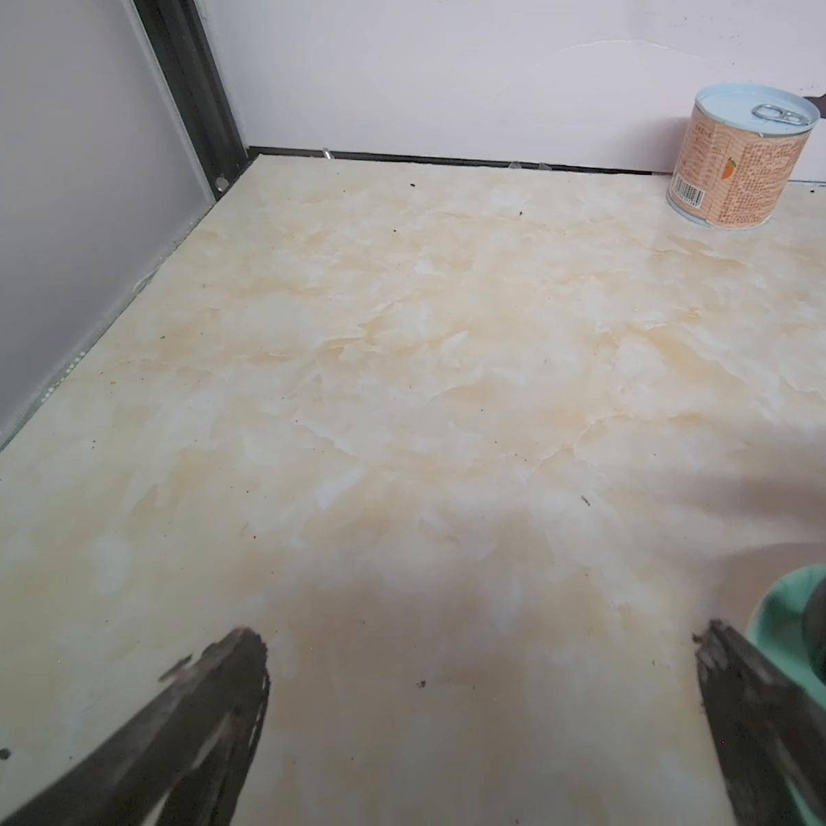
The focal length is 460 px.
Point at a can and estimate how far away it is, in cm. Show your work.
Pixel: (749, 127)
Edges: (684, 139), (791, 172)
Apparent size = √((791 - 684)² + (172 - 139)²) = 112 px
Actual size ≈ 7.0 cm
Depth = focal length × actual size / apparent size = 460 × 7.0 / 112 = 28.8 cm
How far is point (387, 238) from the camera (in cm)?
31.3
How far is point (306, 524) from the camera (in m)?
0.186
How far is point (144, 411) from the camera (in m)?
0.220
